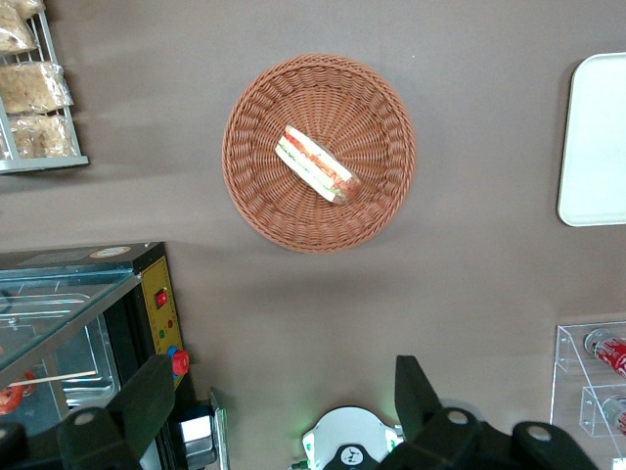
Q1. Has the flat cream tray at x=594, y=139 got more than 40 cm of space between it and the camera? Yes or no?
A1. yes

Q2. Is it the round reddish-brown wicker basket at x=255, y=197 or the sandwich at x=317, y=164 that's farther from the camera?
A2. the round reddish-brown wicker basket

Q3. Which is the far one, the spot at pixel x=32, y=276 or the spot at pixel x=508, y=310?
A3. the spot at pixel x=508, y=310

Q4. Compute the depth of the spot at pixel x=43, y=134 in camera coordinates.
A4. approximately 58.1 cm

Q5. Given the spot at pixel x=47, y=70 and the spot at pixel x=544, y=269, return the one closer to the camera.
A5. the spot at pixel x=47, y=70

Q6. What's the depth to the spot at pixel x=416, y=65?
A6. approximately 58.4 cm

